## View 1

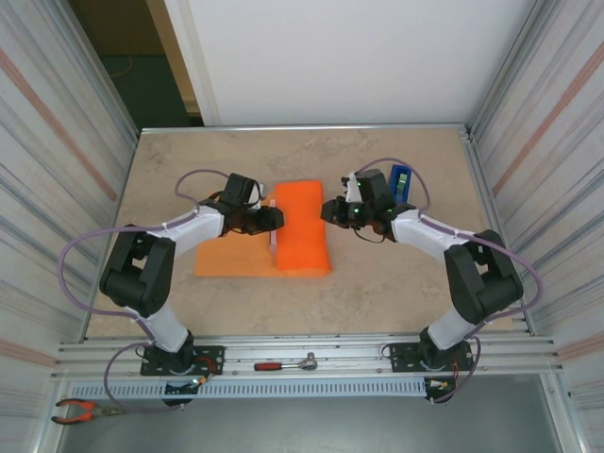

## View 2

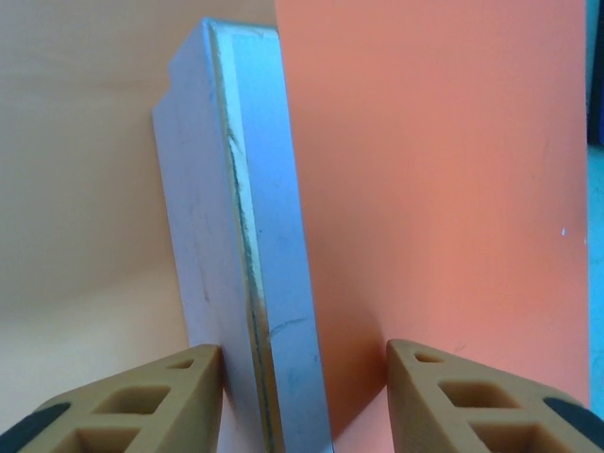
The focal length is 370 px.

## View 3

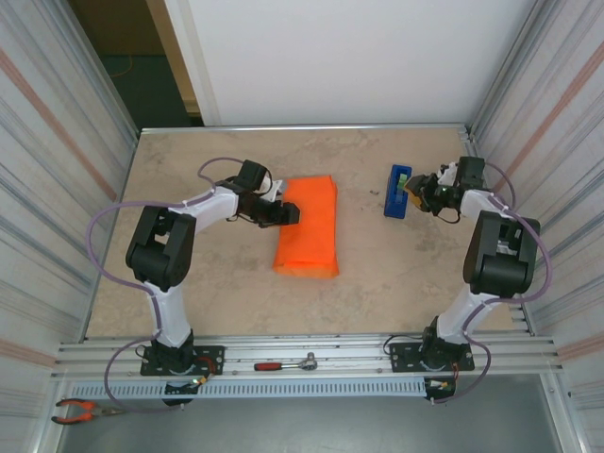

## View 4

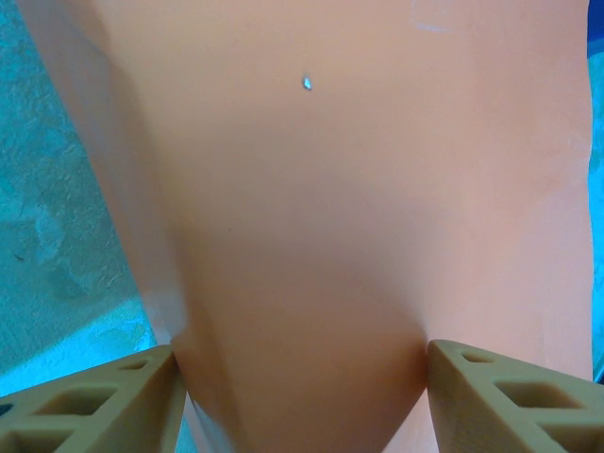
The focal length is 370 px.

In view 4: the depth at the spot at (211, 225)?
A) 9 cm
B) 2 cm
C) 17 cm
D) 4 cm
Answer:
A)
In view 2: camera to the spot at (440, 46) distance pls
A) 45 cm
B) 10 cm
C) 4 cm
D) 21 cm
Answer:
B)
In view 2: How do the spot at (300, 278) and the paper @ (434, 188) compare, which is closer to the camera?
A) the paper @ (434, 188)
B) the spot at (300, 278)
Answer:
B)
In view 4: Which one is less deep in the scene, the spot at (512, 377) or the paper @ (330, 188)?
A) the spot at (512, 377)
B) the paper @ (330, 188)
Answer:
A)
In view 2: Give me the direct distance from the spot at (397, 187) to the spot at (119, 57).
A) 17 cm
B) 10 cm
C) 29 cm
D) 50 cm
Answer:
B)
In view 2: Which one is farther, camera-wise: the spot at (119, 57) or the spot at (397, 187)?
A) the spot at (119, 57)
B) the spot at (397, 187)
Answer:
A)
